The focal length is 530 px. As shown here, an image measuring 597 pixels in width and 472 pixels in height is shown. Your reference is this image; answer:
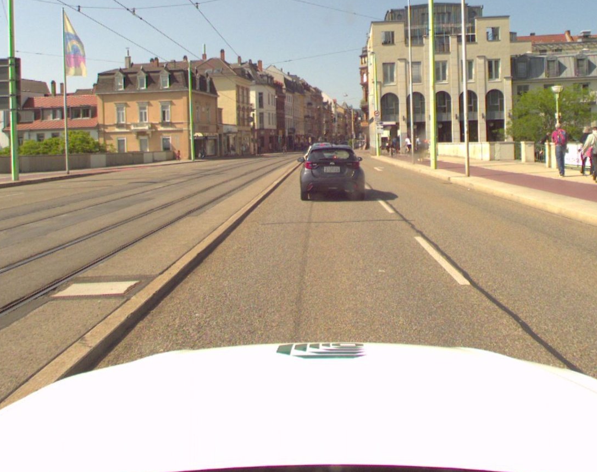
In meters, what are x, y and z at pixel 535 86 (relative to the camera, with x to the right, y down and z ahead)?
(26.05, -16.06, 55.84)

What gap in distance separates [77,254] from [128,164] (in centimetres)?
4473

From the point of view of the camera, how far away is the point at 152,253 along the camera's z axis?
7408mm

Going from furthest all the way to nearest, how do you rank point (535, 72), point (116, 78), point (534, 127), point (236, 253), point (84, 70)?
point (116, 78) > point (535, 72) > point (534, 127) > point (84, 70) > point (236, 253)

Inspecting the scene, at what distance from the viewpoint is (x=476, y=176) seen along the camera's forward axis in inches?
771

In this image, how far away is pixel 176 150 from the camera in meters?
61.7

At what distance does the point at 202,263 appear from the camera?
23.3ft

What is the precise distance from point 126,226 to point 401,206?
20.8 ft

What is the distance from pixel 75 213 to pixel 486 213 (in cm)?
932

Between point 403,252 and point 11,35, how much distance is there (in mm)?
26031

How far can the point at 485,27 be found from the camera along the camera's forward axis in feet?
178

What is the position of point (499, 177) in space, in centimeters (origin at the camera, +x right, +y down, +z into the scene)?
(704, -202, 1838)

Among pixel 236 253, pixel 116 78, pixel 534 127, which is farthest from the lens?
pixel 116 78

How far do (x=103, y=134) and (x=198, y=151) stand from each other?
1125 cm

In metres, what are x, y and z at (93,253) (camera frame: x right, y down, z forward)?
(-2.83, 0.20, 7.63)

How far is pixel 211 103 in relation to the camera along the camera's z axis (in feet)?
226

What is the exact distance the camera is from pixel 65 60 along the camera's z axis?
102ft

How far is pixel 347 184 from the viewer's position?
13882 mm

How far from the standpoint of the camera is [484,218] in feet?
34.8

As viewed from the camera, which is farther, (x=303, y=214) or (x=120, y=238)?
(x=303, y=214)

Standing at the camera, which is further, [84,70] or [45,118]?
[45,118]

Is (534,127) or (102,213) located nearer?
(102,213)

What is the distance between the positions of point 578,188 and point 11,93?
1005 inches
